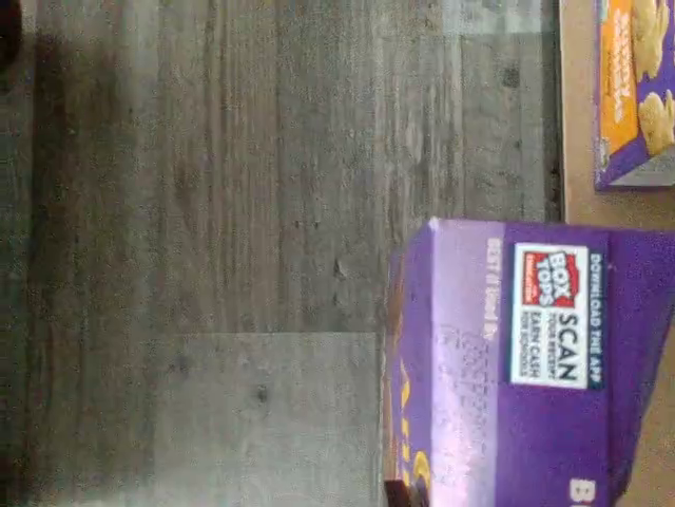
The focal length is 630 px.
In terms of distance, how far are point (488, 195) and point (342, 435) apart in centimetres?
23.1

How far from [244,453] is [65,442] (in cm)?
15.0

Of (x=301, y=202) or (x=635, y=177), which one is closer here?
(x=635, y=177)

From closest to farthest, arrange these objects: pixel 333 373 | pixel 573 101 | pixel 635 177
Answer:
pixel 635 177, pixel 573 101, pixel 333 373

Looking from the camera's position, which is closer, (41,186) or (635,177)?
(635,177)

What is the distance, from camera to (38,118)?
21.88 inches

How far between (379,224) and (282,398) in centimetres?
16.5

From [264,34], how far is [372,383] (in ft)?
1.02

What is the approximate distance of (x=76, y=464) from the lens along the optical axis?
531 millimetres

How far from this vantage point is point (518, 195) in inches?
20.69

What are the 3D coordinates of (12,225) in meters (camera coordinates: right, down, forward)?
(-0.287, -0.034, 0.550)

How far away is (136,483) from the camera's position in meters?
0.53

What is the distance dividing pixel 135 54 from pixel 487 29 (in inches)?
11.89

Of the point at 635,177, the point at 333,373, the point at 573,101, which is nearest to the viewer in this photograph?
the point at 635,177

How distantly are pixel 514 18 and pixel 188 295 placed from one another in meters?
0.36

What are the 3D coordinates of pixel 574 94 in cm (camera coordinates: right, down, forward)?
(16.3, -12.2, 46.0)

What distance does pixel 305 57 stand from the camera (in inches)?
21.44

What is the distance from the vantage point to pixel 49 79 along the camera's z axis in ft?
1.83

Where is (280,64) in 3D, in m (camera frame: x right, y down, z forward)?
(-0.057, -0.171, 0.545)

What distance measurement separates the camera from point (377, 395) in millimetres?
520

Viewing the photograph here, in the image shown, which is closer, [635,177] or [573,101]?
[635,177]

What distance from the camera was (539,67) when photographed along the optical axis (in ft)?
1.75

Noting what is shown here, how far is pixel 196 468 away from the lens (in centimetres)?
52.5
